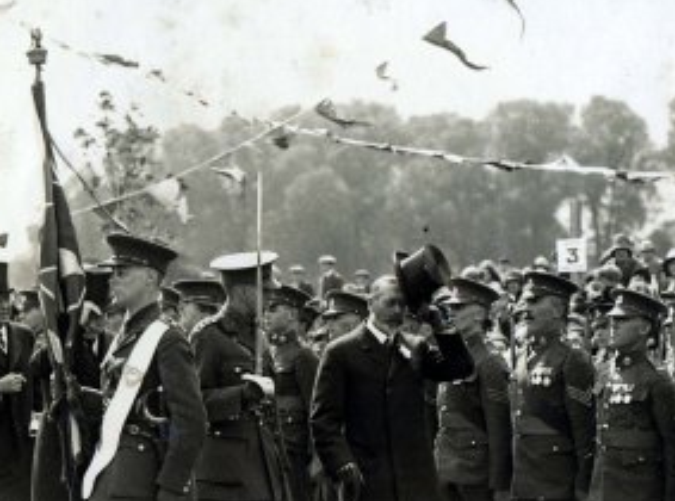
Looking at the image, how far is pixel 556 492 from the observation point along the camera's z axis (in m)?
9.23

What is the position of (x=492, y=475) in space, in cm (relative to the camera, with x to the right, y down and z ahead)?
(91, 133, 965)

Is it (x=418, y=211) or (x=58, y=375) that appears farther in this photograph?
(x=418, y=211)

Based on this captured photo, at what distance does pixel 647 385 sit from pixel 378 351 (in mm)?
1490

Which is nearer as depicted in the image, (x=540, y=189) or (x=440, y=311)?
(x=440, y=311)

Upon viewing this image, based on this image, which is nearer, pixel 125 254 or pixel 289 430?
pixel 125 254

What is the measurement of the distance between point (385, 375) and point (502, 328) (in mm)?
5729

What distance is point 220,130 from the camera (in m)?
11.6

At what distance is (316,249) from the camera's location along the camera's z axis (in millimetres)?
13323

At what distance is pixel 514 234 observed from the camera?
577 inches

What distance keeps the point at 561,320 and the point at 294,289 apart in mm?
2371

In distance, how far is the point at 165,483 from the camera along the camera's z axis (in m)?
7.34

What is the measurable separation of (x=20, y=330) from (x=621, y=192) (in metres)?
6.83

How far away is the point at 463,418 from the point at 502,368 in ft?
1.27

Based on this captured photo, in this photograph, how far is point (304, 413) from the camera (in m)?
11.0

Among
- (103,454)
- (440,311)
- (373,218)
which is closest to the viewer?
(103,454)

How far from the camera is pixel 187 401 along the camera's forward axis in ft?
24.3

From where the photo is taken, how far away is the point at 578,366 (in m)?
9.36

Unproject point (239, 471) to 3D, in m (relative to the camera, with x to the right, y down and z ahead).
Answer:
(-0.50, 1.14, 8.51)

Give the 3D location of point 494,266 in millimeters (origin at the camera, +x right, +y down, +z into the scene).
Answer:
(1423, 140, 14859)

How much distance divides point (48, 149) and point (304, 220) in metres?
6.01

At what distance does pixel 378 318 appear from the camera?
8.86m

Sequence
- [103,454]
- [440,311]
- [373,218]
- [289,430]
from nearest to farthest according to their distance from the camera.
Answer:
[103,454]
[440,311]
[289,430]
[373,218]
